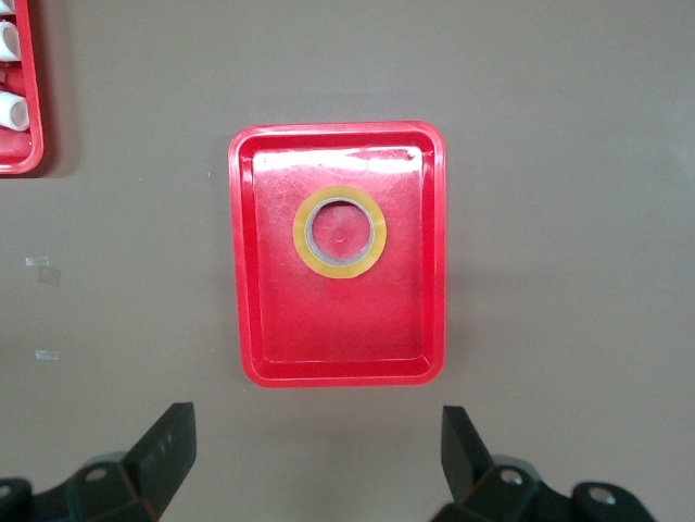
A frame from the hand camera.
the tape at 375,244 → pixel 474,207 length: 15 cm
Euclidean the tray at 326,326–pixel 318,40: 37 cm
Distance (pixel 366,386, pixel 275,402): 13 cm
